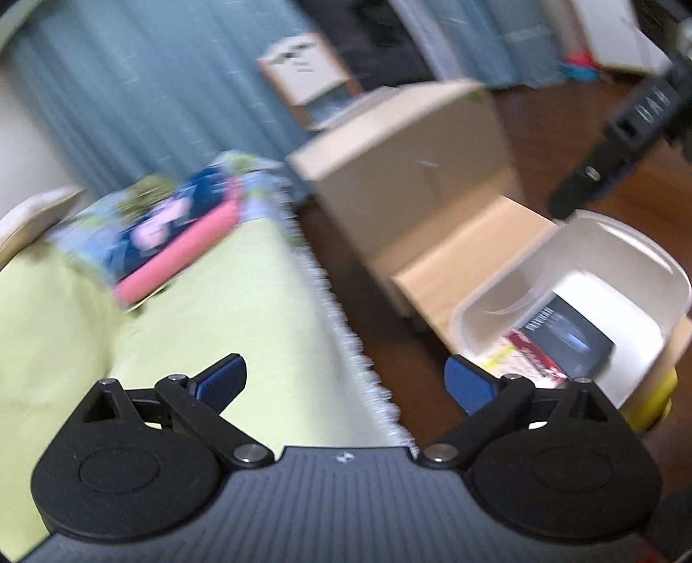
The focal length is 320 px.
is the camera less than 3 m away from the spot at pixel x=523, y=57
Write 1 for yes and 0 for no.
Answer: 1
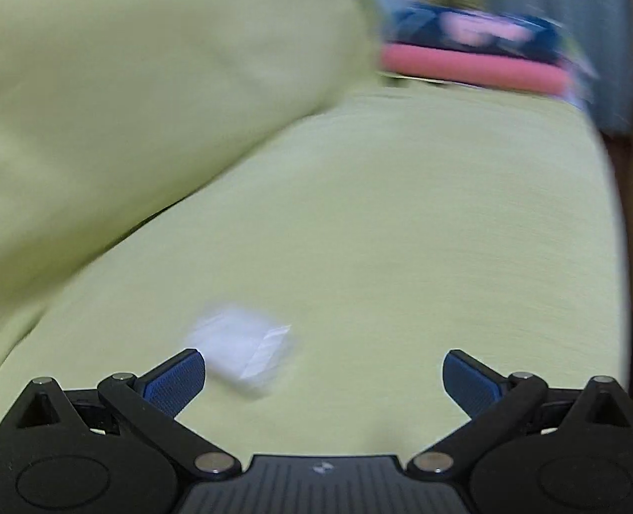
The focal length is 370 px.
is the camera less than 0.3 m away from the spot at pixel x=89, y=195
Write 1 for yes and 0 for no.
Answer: 0
